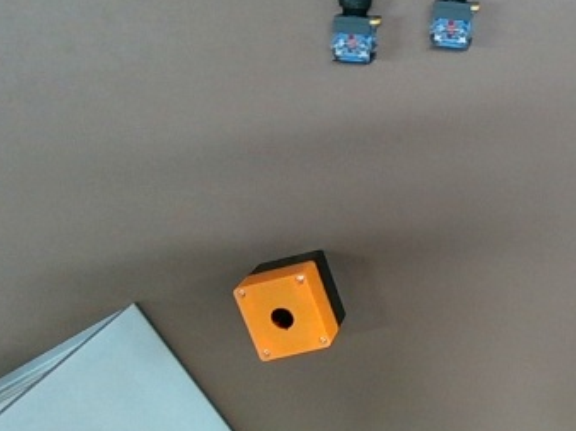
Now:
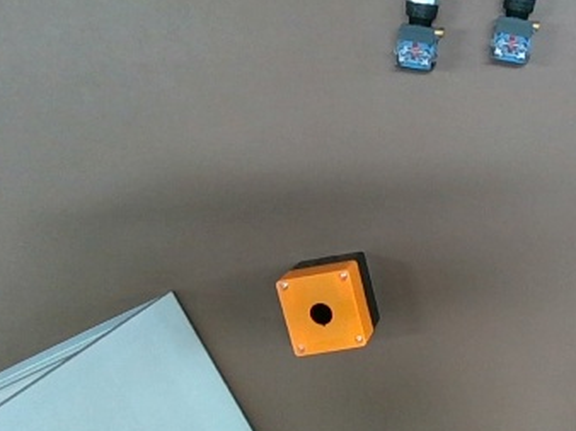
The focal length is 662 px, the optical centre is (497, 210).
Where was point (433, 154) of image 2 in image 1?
[383, 146]
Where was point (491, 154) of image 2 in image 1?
[442, 142]
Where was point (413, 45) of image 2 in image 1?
[349, 37]
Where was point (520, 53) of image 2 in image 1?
[461, 38]
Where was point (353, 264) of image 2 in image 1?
[311, 266]
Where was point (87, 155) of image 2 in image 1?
[30, 173]
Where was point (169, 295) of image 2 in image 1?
[132, 307]
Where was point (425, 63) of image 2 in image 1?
[363, 55]
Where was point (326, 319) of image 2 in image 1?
[288, 323]
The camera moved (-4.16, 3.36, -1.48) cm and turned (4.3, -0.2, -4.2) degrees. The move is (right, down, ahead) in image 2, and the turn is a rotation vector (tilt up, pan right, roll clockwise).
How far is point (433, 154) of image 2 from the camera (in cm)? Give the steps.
In image 1: (383, 146)
Lens distortion: small
Without the rotation = (383, 146) rotated by (-4.3, 0.2, 4.2) degrees = (389, 188)
Parallax in x = 389 − 433 = -44 px
Pixels from centre = 389 − 497 = -108 px
Depth = (focal length × move right − pixels from centre × move ahead) ÷ parallax = (662 × (-4.16) − (-108) × (-1.48)) ÷ (-44) = (-2753.92 − 159.84) ÷ (-44) = -2913.76 ÷ (-44) = 66.2 cm
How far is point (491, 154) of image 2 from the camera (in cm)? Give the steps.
In image 1: (442, 142)
Lens distortion: small
Without the rotation = (442, 142) rotated by (-4.3, 0.2, 4.2) degrees = (448, 188)
Parallax in x = 448 − 491 = -43 px
Pixels from centre = 448 − 497 = -49 px
Depth = (focal length × move right − pixels from centre × move ahead) ÷ parallax = (662 × (-4.16) − (-49) × (-1.48)) ÷ (-43) = (-2753.92 − 72.52) ÷ (-43) = -2826.44 ÷ (-43) = 65.7 cm
